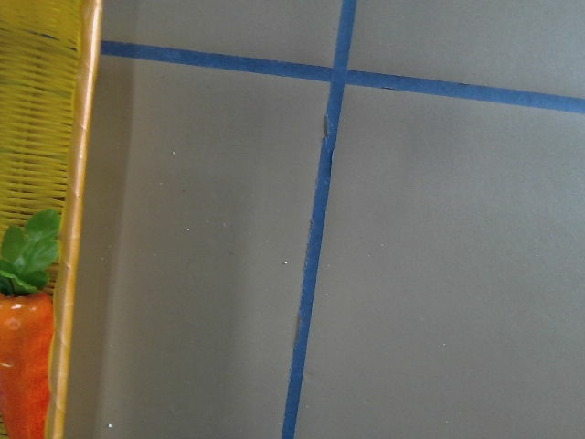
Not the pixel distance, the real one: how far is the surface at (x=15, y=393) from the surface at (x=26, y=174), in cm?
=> about 15.4 cm
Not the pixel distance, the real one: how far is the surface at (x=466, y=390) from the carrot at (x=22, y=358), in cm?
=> about 32.1 cm
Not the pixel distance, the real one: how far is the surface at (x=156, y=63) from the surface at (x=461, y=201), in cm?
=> about 24.0 cm
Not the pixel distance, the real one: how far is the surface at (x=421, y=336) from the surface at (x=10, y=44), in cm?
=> about 36.3 cm
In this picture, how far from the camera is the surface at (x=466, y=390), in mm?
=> about 324 mm
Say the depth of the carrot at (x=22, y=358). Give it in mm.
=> about 285 mm
